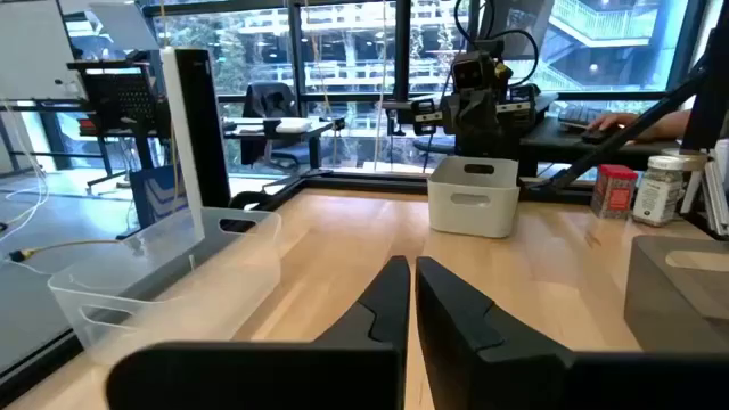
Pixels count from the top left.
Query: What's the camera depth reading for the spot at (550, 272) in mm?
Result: 453 millimetres
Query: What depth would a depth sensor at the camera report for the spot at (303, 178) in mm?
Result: 821 millimetres
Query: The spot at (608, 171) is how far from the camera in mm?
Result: 601 millimetres
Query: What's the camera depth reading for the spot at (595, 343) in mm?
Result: 336 millimetres
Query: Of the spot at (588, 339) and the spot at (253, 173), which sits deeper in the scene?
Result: the spot at (253, 173)
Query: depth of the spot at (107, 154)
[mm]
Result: 3765 millimetres
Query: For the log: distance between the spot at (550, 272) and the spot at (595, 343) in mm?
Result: 126 millimetres
